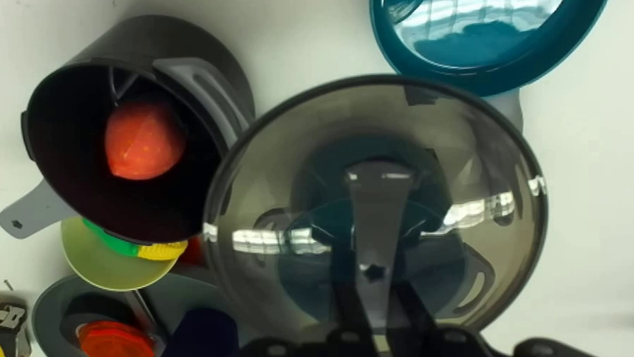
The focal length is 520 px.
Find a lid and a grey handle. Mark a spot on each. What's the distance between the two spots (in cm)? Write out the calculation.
Lid: at (379, 179), depth ≈ 15.6 cm
Grey handle: at (39, 210), depth ≈ 32.8 cm
Gap across the image ≈ 17.9 cm
Depth gap = 32.8 − 15.6 = 17.2 cm
Total distance = √(gap across the image² + depth gap²) = √(17.9² + 17.2²) = 24.8 cm
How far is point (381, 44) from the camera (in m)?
0.279
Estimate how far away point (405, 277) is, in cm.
17.0
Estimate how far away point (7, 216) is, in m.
0.340
